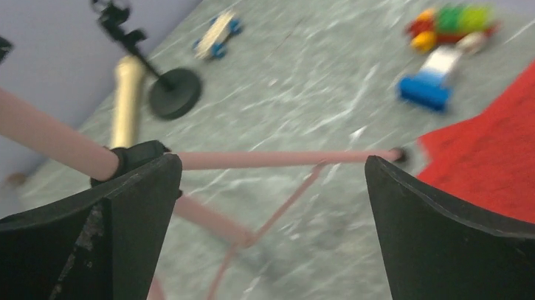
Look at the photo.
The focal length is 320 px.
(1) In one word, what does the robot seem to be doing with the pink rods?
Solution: Assembling
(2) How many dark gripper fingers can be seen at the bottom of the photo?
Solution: Two fingers
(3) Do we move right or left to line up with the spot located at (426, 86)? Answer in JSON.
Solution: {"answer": "right"}
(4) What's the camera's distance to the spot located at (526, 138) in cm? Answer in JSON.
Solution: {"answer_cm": 37.6}
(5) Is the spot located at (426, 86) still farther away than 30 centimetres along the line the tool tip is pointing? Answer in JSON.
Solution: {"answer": false}
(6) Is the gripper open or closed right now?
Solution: It's open
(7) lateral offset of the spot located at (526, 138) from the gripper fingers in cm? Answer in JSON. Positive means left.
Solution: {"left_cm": -29.3}
